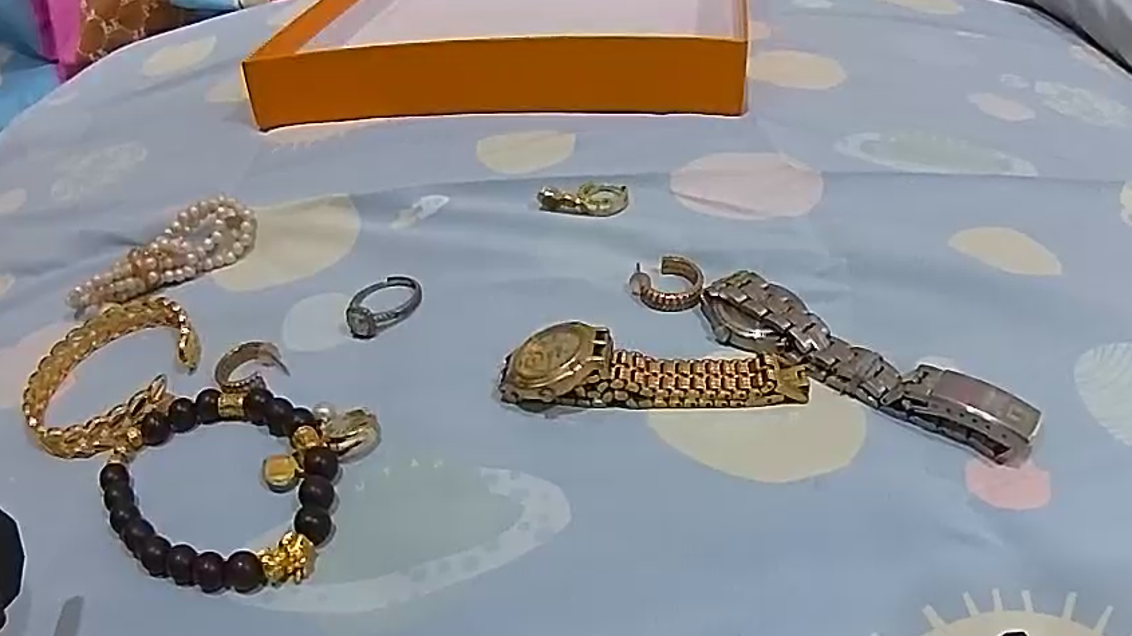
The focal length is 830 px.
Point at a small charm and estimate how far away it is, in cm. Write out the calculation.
Position in the image: (602, 194)
Endpoints: (536, 199), (628, 199)
Size in pixels = 628 - 536 = 92 px
True size ≈ 2.9 cm
Depth = focal length * true size / size in pixels = 830 * 2.9 / 92 = 26.2 cm
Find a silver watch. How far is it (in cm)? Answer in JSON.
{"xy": [750, 316], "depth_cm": 20.7}
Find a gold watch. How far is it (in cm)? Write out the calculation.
Position in the image: (564, 364)
Endpoints: (505, 364), (792, 364)
Size in pixels = 792 - 505 = 287 px
True size ≈ 6.7 cm
Depth = focal length * true size / size in pixels = 830 * 6.7 / 287 = 19.4 cm
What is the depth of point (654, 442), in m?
0.180
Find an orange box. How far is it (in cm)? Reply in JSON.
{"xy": [616, 55], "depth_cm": 28.7}
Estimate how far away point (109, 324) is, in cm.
21.5
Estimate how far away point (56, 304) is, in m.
0.229
